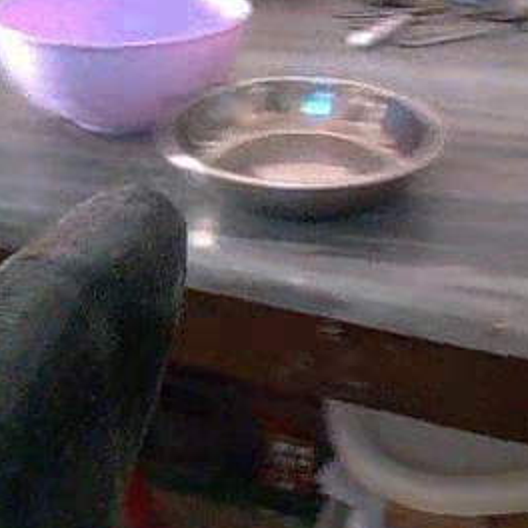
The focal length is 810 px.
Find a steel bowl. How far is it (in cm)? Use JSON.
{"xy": [305, 135], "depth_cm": 41.7}
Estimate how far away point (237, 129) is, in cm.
41.9
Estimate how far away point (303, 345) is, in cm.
32.4
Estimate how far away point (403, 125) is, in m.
0.412
